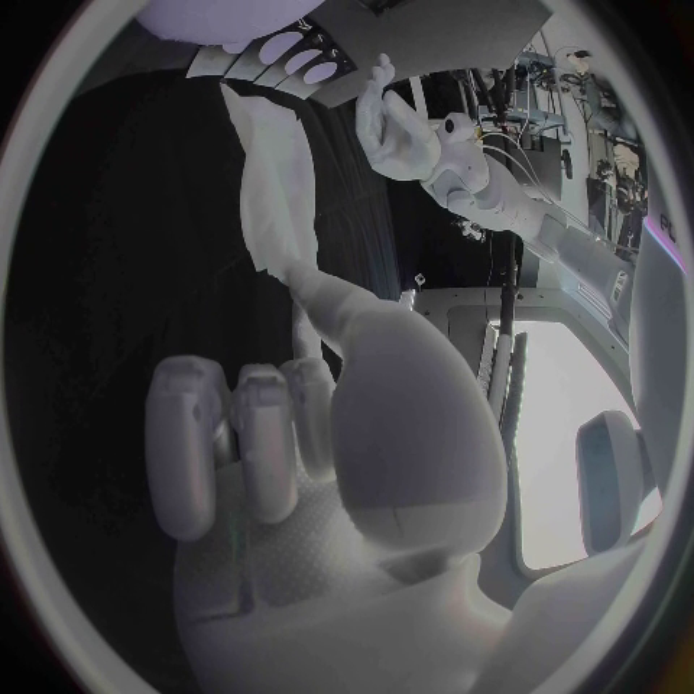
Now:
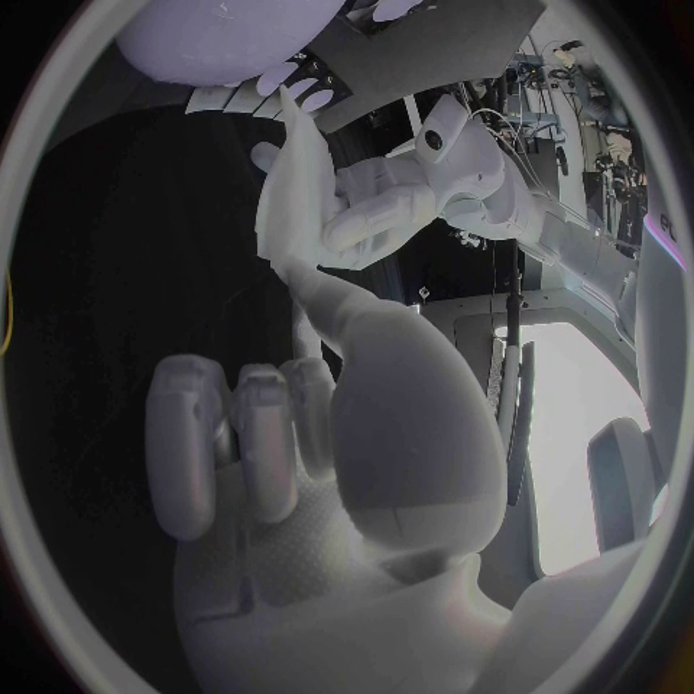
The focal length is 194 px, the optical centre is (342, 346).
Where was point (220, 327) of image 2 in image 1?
[211, 298]
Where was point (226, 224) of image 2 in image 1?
[221, 194]
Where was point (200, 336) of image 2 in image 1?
[191, 306]
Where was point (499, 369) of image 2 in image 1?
[490, 358]
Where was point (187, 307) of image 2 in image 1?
[178, 276]
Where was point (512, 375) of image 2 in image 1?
[503, 364]
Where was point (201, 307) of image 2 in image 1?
[193, 277]
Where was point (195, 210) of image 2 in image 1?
[190, 179]
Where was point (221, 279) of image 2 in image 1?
[214, 250]
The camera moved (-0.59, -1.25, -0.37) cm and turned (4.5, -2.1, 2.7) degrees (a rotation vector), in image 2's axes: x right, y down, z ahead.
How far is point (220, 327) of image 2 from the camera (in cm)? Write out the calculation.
Match in image 1: (211, 298)
Lens distortion: too large to triangulate
Depth by eye ≈ 53.9 cm
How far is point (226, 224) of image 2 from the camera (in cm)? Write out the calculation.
Match in image 1: (221, 194)
Lens distortion: too large to triangulate
Depth by eye ≈ 54.9 cm
